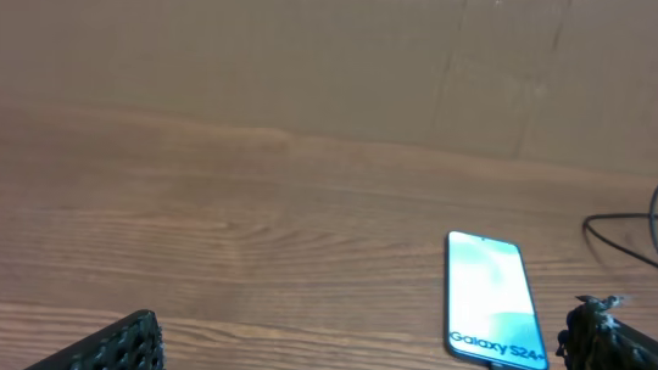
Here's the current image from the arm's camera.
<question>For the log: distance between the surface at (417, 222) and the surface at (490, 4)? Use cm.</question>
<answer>32.7 cm.</answer>
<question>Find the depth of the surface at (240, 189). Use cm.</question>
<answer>45.8 cm.</answer>
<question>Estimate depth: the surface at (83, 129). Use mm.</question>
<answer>547 mm.</answer>
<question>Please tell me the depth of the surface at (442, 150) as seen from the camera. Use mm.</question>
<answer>624 mm.</answer>
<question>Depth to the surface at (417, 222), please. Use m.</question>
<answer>0.438 m.</answer>
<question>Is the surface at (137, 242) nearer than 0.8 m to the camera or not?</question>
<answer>Yes.</answer>
